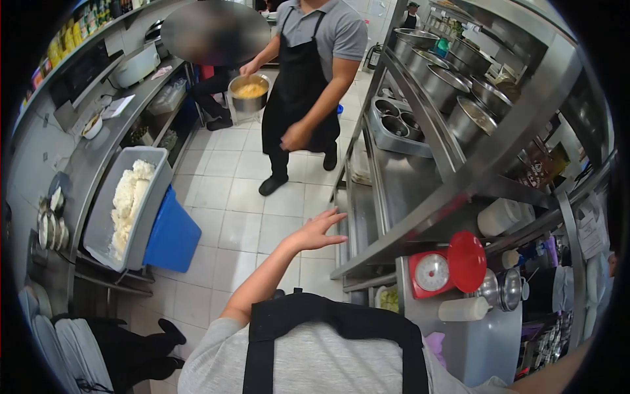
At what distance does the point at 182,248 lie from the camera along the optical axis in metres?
1.071

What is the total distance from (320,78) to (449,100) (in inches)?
23.68

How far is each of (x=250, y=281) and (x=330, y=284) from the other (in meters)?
1.031

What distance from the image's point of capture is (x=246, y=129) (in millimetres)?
1788

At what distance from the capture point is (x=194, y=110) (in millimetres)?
1485

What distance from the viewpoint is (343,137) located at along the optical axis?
179.5cm

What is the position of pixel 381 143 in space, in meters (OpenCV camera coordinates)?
(0.248, -0.229, 0.707)

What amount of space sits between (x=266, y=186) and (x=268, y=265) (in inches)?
45.80

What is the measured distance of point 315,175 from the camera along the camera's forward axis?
1617mm

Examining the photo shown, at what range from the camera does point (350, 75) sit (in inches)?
25.69

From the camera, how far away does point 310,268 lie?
4.333 ft

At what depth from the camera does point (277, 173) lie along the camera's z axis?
1.441m

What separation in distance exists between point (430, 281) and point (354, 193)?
1.977ft

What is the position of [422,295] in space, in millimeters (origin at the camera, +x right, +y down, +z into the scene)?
(309, 260, 479)

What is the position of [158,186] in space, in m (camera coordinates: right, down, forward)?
(-0.709, -0.082, 0.706)

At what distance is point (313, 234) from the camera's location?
0.402m

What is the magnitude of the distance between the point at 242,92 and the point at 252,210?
34.17 inches
